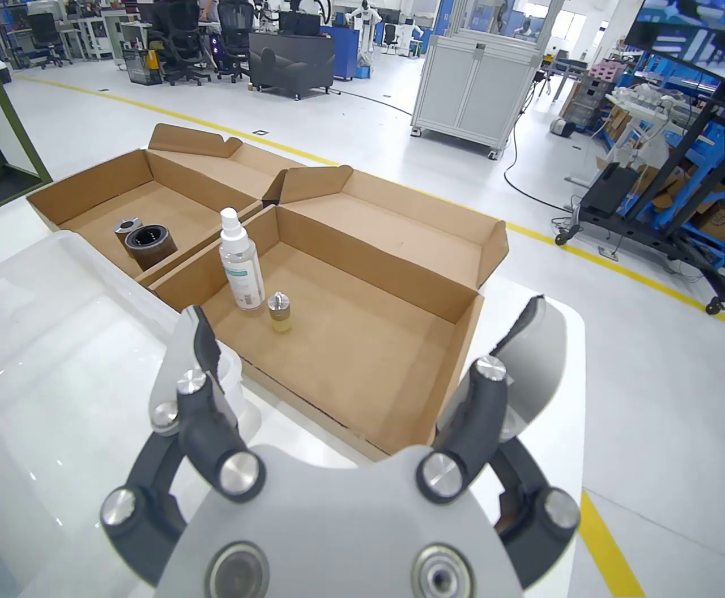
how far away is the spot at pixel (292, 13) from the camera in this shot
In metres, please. approx. 2.5 meters
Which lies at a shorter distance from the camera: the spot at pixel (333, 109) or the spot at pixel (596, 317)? the spot at pixel (596, 317)
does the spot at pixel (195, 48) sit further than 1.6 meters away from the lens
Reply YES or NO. YES
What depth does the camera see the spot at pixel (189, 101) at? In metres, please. approx. 2.8 meters
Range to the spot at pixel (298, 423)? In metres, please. approx. 0.3 meters
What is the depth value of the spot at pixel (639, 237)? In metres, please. approx. 1.4 meters
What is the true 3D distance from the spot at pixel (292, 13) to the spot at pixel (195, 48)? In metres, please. approx. 1.7 meters
